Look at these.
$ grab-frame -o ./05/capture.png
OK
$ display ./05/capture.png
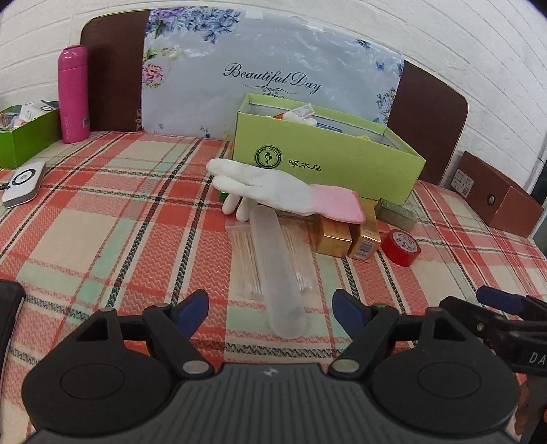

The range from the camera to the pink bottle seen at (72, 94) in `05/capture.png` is 31.3 cm.
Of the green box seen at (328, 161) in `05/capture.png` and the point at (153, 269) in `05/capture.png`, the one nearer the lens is the point at (153, 269) in `05/capture.png`.
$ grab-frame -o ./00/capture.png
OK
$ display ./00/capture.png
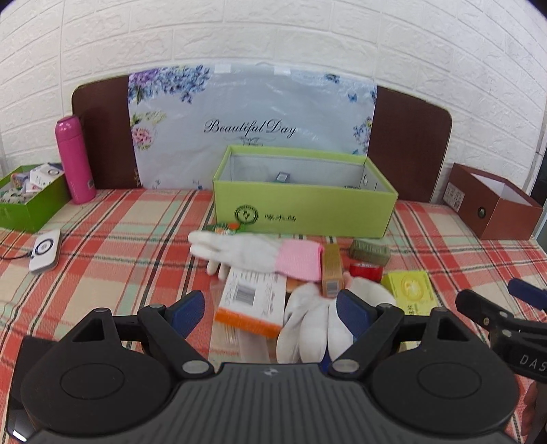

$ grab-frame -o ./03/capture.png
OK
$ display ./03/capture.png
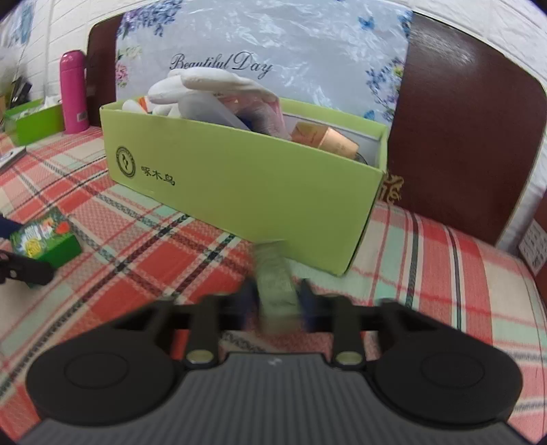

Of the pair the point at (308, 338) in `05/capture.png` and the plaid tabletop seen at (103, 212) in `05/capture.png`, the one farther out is the plaid tabletop seen at (103, 212) in `05/capture.png`.
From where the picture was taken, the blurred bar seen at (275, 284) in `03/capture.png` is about 13.4 cm away.
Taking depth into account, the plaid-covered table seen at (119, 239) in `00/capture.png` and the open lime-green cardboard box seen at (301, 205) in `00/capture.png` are 29.3 cm apart.
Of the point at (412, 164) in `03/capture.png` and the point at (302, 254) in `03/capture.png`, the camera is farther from the point at (412, 164) in `03/capture.png`.
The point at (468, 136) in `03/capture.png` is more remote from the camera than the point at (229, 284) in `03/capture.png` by 5.3 cm.
